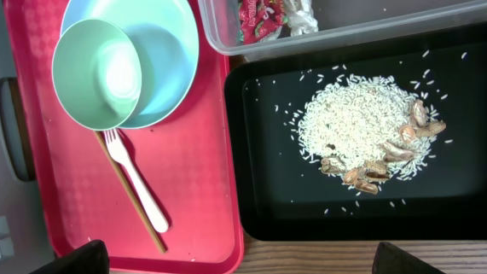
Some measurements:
1. Still short of the white fork after the jaws advance 10cm straight ahead? (yes/no)
yes
2. How long is a straight line from the fingertips to the black tray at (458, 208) (cm)? Just the number.
28.8
3. How far does the white fork sit to either side of the jaws (cm)?
left: 16.3
